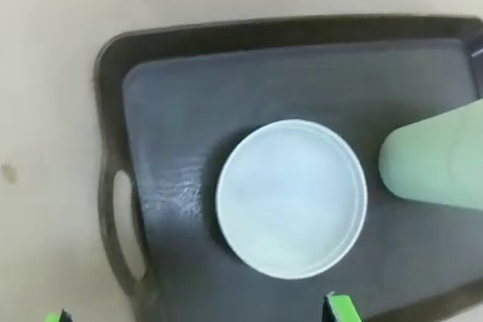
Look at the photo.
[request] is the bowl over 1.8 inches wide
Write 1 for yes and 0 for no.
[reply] 1
